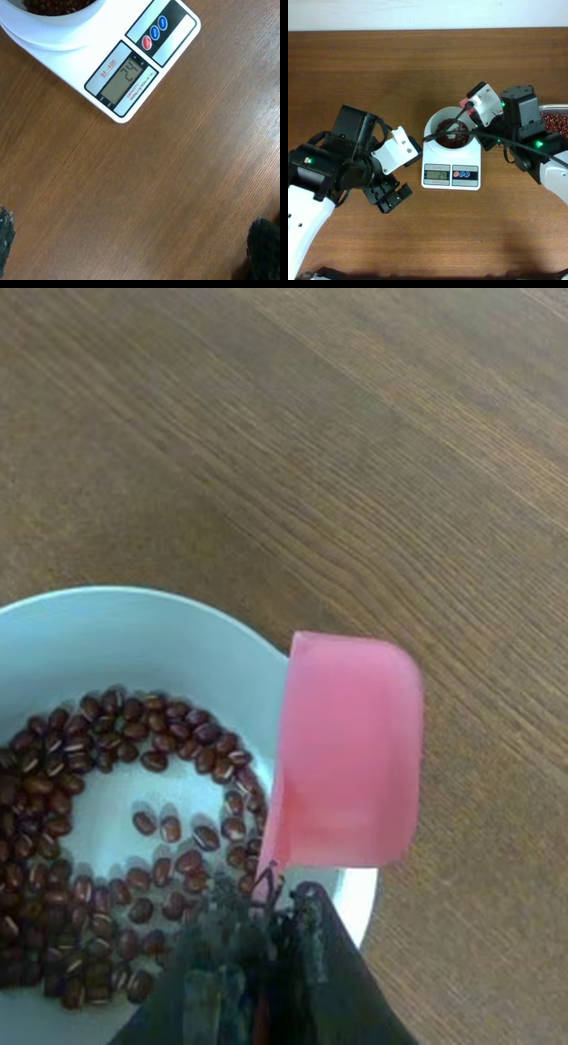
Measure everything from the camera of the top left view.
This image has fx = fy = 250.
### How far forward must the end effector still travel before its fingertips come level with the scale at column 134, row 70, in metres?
Estimated 0.218 m.

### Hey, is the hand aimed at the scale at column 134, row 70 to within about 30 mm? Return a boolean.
true

